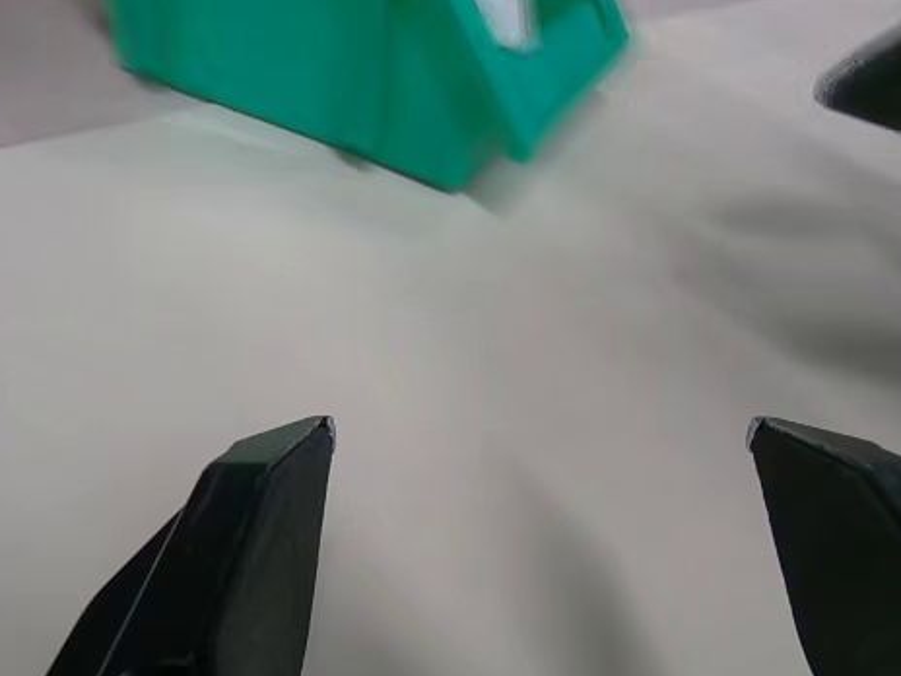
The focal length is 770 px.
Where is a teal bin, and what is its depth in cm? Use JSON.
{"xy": [350, 41], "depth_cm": 21.8}
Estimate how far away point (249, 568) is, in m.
0.067
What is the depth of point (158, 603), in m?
0.063
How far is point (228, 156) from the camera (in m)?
0.247
